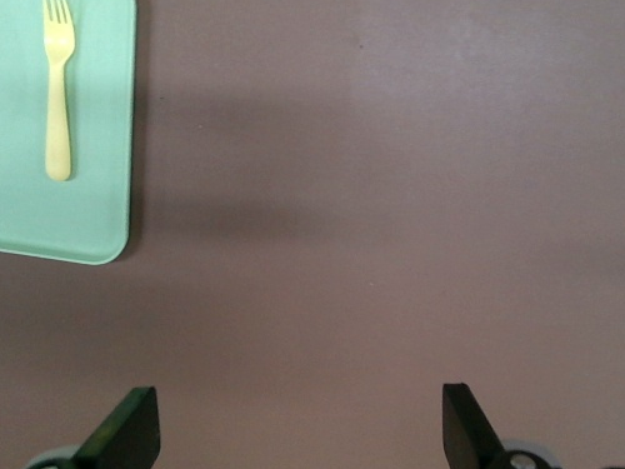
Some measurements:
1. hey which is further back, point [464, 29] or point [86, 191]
Point [86, 191]
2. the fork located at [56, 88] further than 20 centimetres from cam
Yes
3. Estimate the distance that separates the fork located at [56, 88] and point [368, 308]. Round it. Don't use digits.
Thirty-four centimetres
